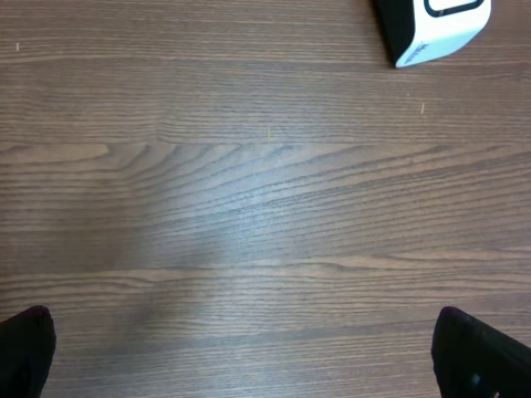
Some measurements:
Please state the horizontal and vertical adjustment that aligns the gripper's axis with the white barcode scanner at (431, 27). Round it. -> 7 inches to the right, then 3 inches up
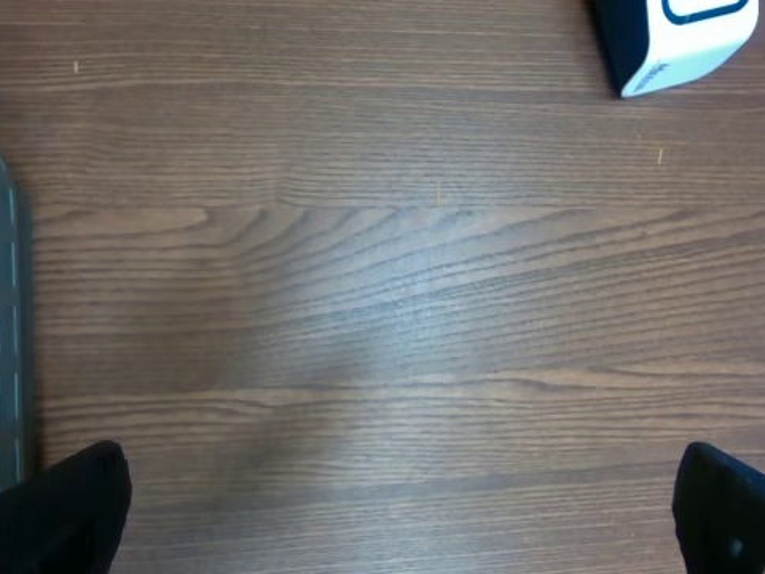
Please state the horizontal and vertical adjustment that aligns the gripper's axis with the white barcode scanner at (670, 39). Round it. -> 7 inches to the right, then 3 inches up
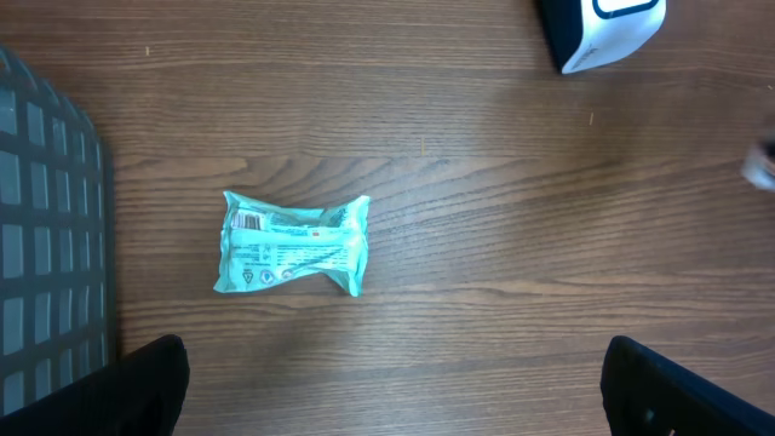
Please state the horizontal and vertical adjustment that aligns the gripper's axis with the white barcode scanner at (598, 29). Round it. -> 7 inches to the right, then 3 inches up
